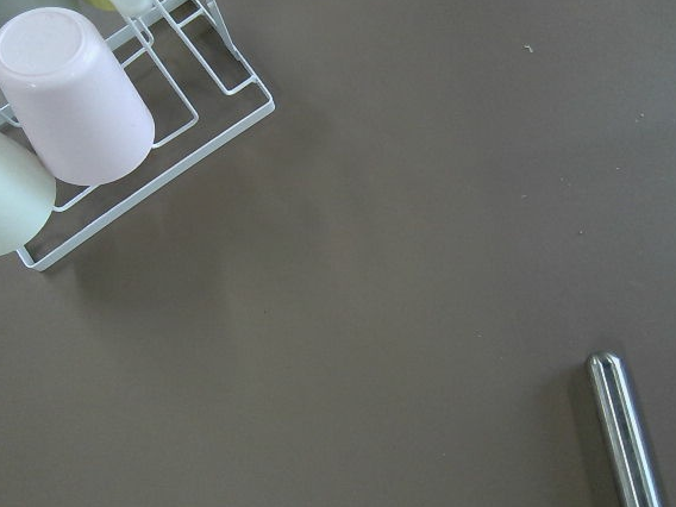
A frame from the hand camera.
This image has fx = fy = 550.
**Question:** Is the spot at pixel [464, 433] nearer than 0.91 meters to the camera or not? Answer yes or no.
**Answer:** yes

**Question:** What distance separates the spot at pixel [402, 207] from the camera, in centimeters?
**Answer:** 42.4 centimeters

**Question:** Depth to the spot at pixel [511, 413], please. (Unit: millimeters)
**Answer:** 389 millimeters

